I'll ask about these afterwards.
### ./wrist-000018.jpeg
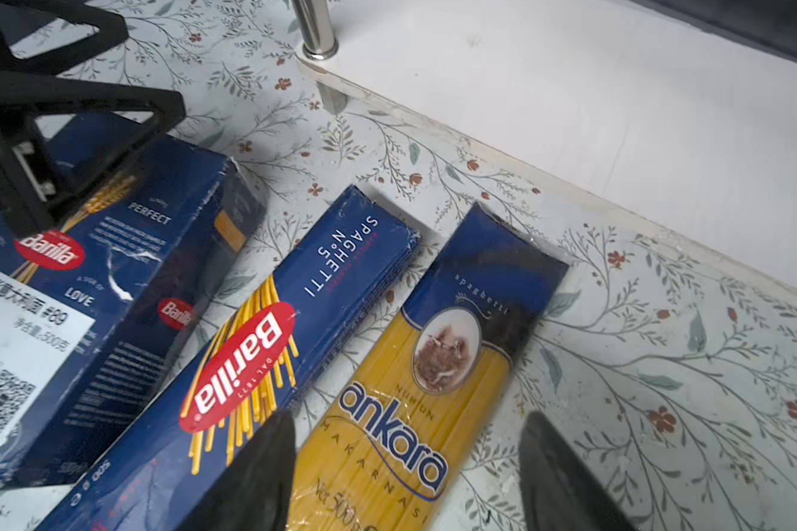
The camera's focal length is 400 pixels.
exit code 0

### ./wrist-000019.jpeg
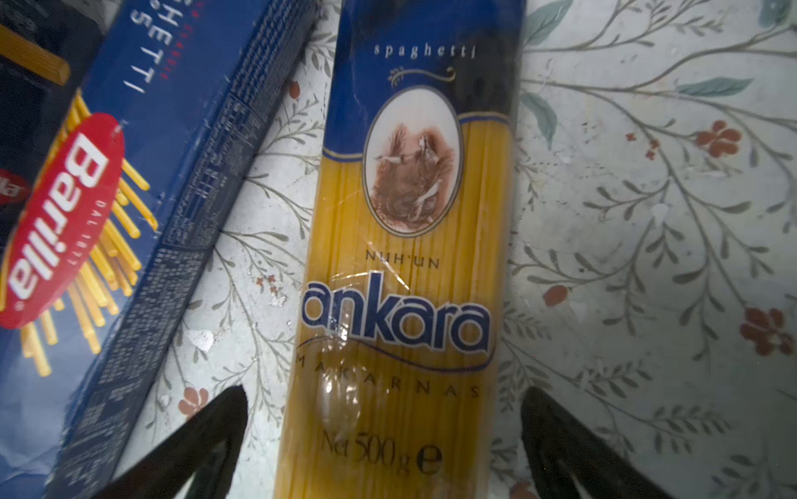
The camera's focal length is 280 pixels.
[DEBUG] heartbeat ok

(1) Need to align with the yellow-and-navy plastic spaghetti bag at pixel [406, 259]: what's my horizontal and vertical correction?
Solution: Right 0.9 cm, up 3.5 cm.
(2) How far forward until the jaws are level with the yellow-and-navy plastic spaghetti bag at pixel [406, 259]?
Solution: Around 2.9 cm.
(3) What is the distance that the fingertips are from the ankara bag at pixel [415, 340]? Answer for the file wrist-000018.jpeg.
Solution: Around 17.2 cm.
